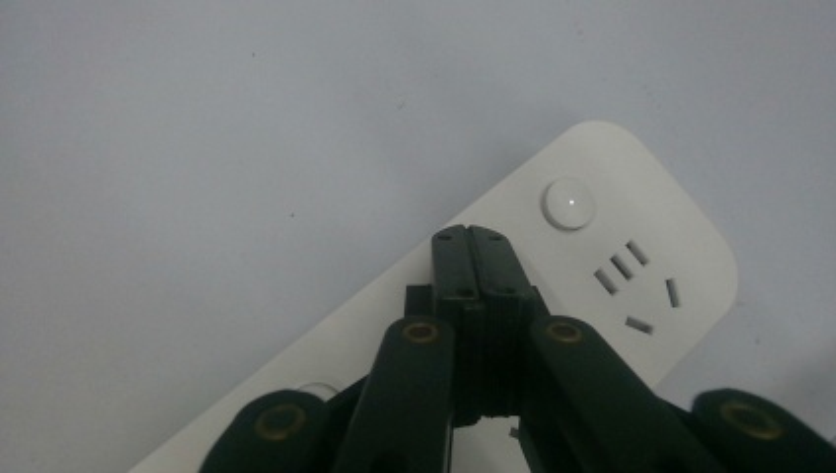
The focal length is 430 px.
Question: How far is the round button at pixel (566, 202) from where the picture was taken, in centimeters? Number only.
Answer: 12.2

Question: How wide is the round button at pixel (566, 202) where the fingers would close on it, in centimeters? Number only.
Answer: 1.5

